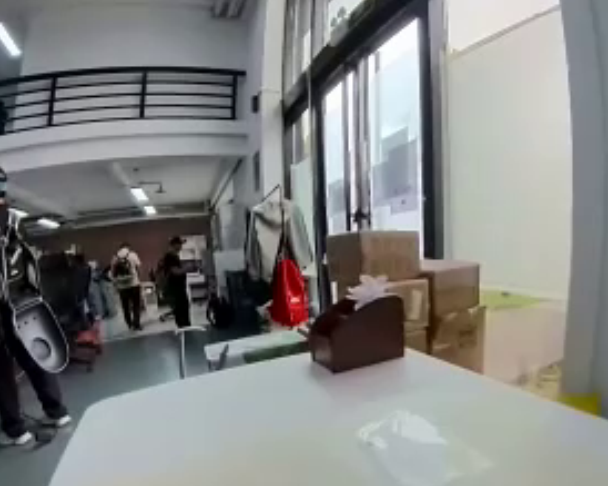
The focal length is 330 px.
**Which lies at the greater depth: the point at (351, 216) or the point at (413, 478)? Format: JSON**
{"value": "point at (351, 216)"}

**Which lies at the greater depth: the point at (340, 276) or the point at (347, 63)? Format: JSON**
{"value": "point at (347, 63)"}

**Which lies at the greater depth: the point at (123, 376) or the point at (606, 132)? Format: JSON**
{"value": "point at (123, 376)"}

